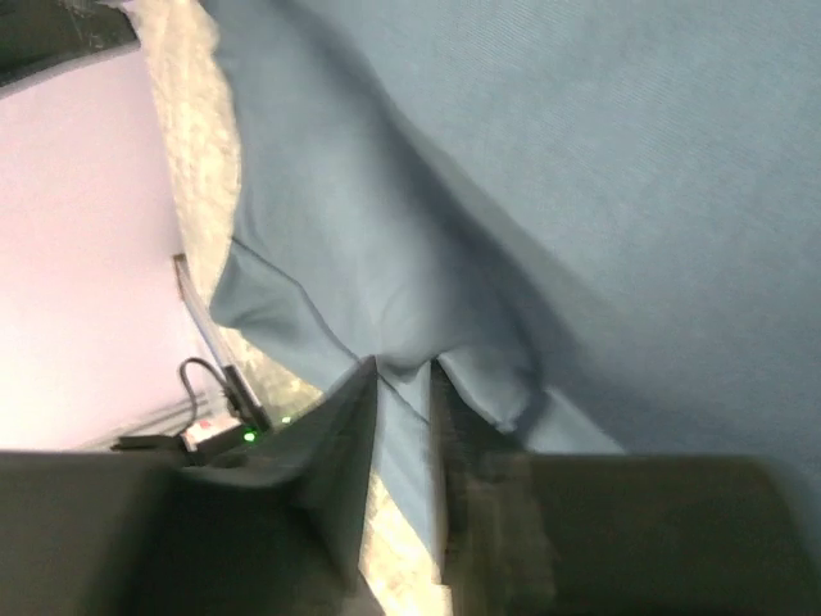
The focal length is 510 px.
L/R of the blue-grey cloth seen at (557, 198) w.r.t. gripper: Right
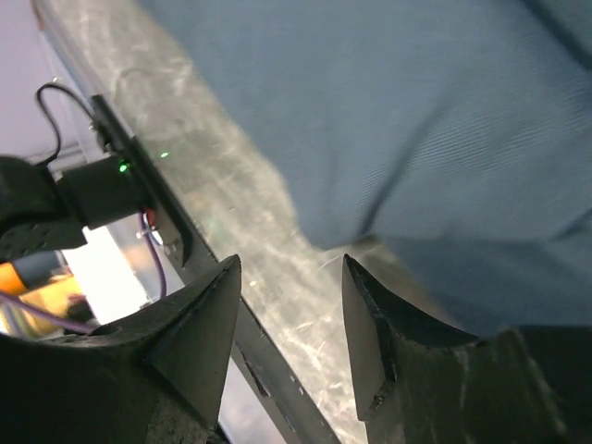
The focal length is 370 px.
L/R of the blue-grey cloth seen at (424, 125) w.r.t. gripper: Right
